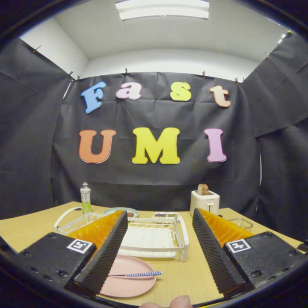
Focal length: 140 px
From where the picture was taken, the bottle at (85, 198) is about 66.3 centimeters away.
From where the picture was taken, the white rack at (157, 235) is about 45.4 centimeters away.
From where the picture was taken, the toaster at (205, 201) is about 60.6 centimeters away.
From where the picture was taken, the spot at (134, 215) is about 69.7 centimeters away.
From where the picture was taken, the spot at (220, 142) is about 102.7 centimeters away.
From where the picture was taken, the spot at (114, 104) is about 106.9 centimeters away.
